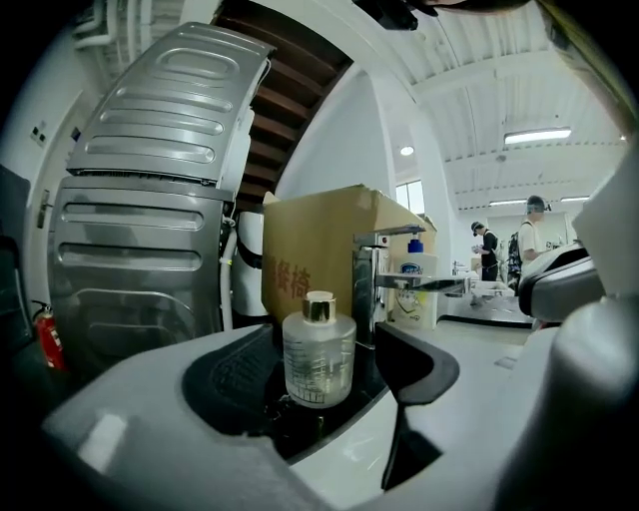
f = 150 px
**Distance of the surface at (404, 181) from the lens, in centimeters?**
596.6 cm

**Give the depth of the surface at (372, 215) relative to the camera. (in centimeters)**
27.3 cm

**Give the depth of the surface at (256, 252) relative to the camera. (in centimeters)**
97.1 cm

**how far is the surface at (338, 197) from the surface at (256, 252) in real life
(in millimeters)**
836 mm

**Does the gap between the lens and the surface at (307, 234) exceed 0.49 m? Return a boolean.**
False

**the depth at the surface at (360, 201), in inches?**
10.9 in

